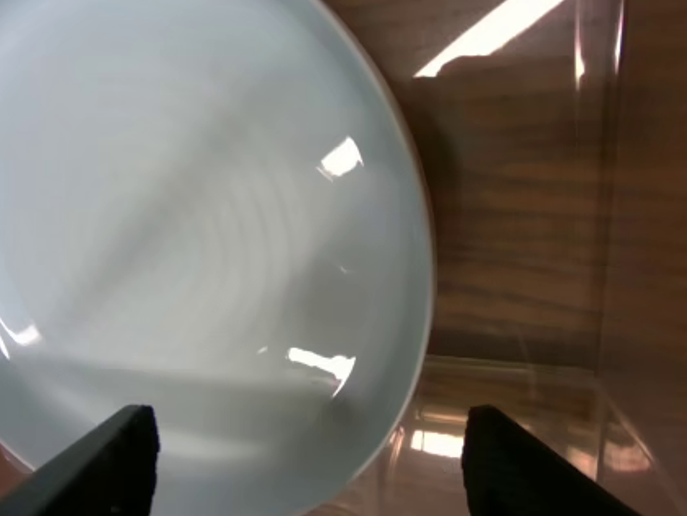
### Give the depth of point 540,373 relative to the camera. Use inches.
6.7

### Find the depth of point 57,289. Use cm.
18.7

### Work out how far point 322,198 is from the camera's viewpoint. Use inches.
6.0

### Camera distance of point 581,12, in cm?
14.1

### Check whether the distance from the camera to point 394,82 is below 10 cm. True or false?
false

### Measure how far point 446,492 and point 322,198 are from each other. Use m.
0.112

